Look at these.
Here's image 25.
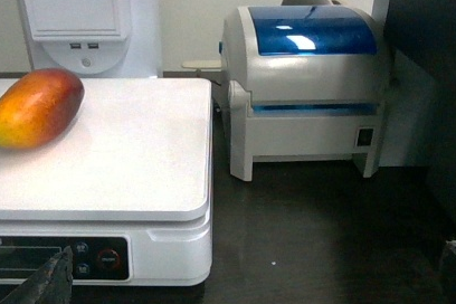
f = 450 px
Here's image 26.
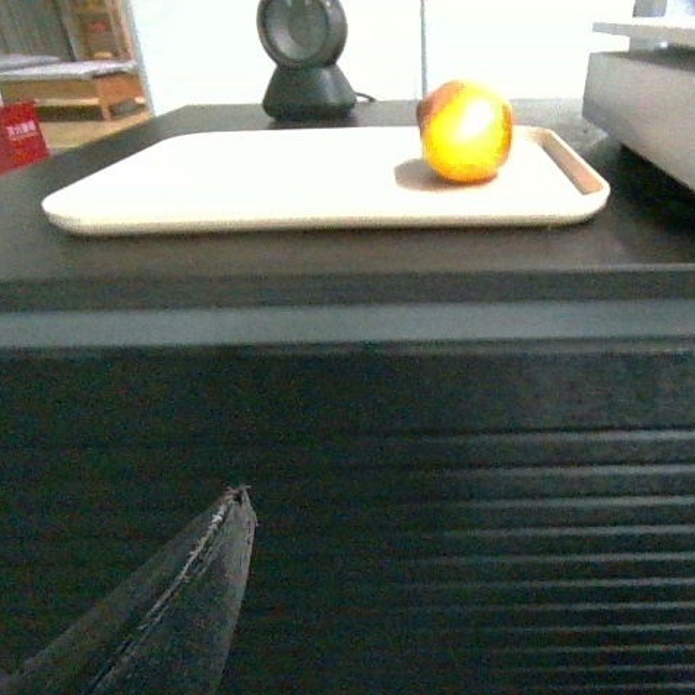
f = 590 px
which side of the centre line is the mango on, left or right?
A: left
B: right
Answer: B
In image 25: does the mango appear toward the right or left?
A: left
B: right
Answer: A
